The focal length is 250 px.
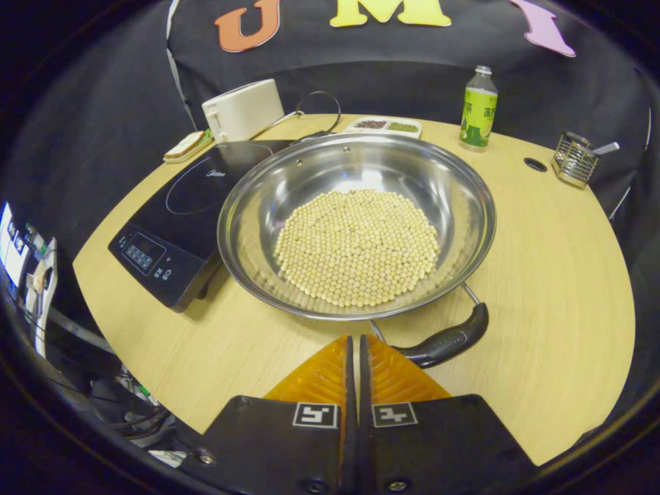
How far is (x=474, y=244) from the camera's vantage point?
0.18m

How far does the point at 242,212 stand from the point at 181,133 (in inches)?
37.52

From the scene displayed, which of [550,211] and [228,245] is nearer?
[228,245]

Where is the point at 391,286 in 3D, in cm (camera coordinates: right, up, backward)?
(5.7, -4.2, -21.7)

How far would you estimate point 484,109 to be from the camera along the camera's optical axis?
29.8 centimetres

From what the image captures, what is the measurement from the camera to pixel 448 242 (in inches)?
8.88

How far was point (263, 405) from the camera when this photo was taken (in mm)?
67

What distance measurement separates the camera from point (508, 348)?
160mm

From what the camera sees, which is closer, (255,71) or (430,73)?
(430,73)

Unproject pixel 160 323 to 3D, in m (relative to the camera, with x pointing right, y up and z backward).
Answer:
(-0.218, -0.109, -0.237)

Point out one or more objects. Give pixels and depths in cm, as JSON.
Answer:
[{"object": "pot", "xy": [357, 223], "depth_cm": 27.1}, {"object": "wooden table", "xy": [546, 269], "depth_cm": 20.0}]

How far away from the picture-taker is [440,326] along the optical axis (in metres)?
0.19

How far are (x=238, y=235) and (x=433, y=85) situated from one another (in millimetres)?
691

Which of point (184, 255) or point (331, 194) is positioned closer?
point (184, 255)

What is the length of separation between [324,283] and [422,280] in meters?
0.09

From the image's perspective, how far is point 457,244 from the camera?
21.1 centimetres

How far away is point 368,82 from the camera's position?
22.22 inches

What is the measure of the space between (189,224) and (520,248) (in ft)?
1.37
